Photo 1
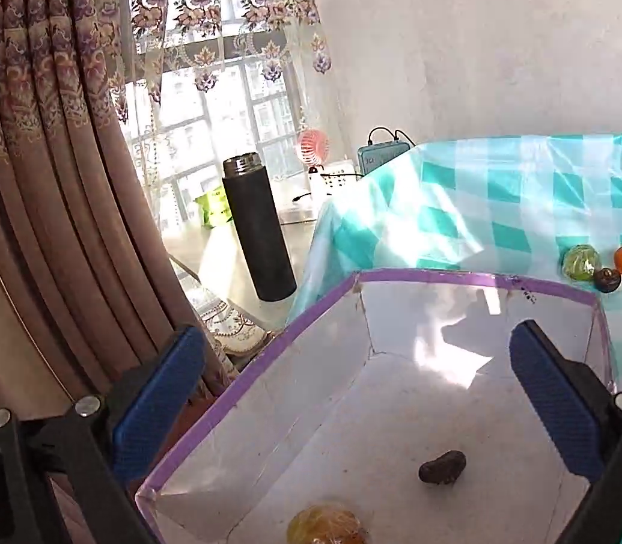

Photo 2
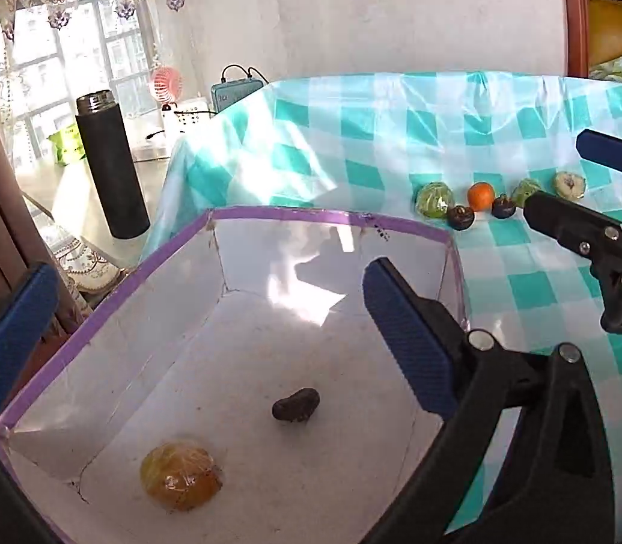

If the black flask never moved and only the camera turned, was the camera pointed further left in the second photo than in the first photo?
No.
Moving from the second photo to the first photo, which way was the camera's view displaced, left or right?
Left.
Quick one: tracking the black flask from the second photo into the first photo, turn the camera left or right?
Right.
